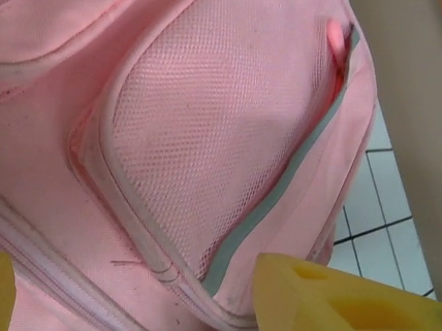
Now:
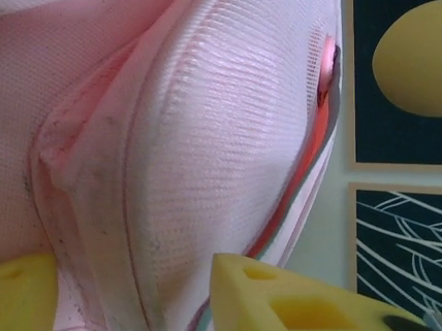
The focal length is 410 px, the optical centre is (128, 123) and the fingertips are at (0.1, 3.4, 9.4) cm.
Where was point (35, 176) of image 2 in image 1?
[71, 160]
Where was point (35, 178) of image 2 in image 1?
[71, 161]
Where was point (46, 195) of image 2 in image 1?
[78, 168]
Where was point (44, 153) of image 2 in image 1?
[73, 147]
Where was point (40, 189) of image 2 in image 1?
[75, 166]
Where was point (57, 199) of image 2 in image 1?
[82, 170]
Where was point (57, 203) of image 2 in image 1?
[83, 172]
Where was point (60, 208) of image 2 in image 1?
[85, 174]
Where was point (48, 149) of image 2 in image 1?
[77, 145]
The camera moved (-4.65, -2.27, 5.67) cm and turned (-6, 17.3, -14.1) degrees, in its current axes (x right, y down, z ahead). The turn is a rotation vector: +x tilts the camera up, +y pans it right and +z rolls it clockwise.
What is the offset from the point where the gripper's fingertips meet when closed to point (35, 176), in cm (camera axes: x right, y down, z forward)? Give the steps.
In image 1: (71, 160)
Lens distortion: small
Corrected for the turn = (71, 160) rotated by (6, -17.3, 14.1) degrees = (-66, 86)
Parallax in x = -66 - 35 = -101 px
Pixels from centre = -66 - 128 = -194 px
Depth = (focal length * move right - pixels from centre * move ahead) / parallax = (410 * (-4.65) - (-194) * 5.67) / (-101) = (-1906.5 - (-1099.98)) / (-101) = -806.52 / (-101) = 8.0 cm
Right of the camera = (x - centre x) * depth / focal length = (35 - 128) * 8.0 / 410 = -1.8 cm
Down from the camera = (y - centre y) * depth / focal length = (176 - 123) * 8.0 / 410 = 1.0 cm
From the fingertips = (right, down, depth) - fingertips = (-1.8, 1.0, 8.0) - (0.1, 3.4, 9.4) = (-1.9, -2.4, -1.4) cm
Would the fingertips close on that exact spot? no
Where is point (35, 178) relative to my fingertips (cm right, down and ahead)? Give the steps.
In image 1: (71, 161)
Lens distortion: small
Corrected for the turn = (71, 161) rotated by (6, -17.3, 14.1) degrees = (-67, 87)
Parallax in x = -67 - 35 = -102 px
Pixels from centre = -67 - 128 = -195 px
Depth = (focal length * move right - pixels from centre * move ahead) / parallax = (410 * (-4.65) - (-195) * 5.67) / (-102) = (-1906.5 - (-1105.65)) / (-102) = -800.85 / (-102) = 7.9 cm
Right of the camera = (x - centre x) * depth / focal length = (35 - 128) * 7.9 / 410 = -1.8 cm
Down from the camera = (y - centre y) * depth / focal length = (178 - 123) * 7.9 / 410 = 1.1 cm
From the fingertips = (right, down, depth) - fingertips = (-1.8, 1.1, 7.9) - (0.1, 3.4, 9.4) = (-1.9, -2.3, -1.5) cm
Would the fingertips close on that exact spot? no
